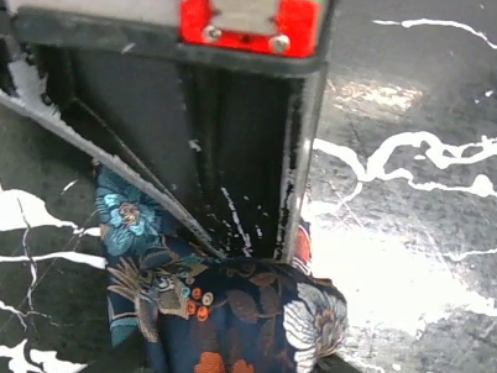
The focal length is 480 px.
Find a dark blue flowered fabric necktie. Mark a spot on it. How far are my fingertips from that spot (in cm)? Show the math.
Where the fingertips would meet: at (234, 320), depth ≈ 14.9 cm
Dark blue flowered fabric necktie: at (236, 330), depth ≈ 9.4 cm
Ahead = object depth - fingertip depth = 9.4 - 14.9 = -5.5 cm
Right of the fingertips ≈ 0.1 cm
Down from the fingertips ≈ -0.5 cm
Distance = sqrt(ahead^2 + right^2 + down^2) = sqrt((-5.5)^2 + 0.1^2 + (-0.5)^2) = 5.5 cm
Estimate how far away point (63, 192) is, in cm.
15.3
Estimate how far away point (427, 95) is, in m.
0.165
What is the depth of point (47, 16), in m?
0.076
